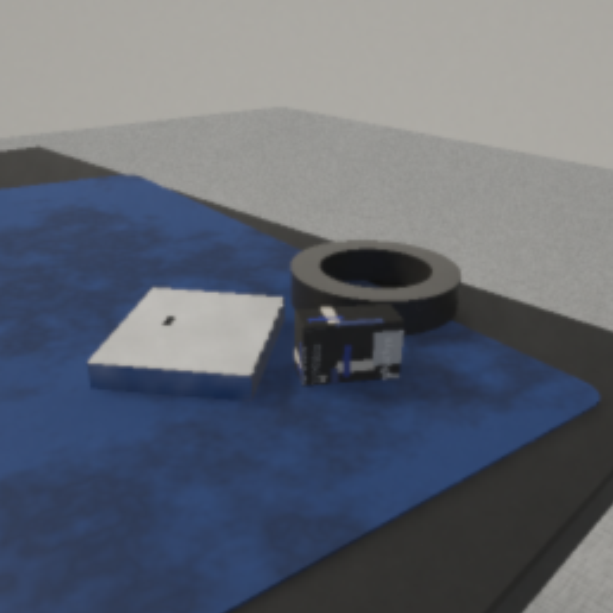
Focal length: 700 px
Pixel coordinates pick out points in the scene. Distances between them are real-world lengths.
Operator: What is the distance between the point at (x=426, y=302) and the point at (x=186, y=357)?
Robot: 15 cm
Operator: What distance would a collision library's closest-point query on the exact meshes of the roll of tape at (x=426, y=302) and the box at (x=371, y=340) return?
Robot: 3 cm
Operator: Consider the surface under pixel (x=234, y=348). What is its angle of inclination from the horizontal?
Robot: 0°
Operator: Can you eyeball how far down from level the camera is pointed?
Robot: 24°
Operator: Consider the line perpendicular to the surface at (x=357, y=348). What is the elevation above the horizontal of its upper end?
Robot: 0°
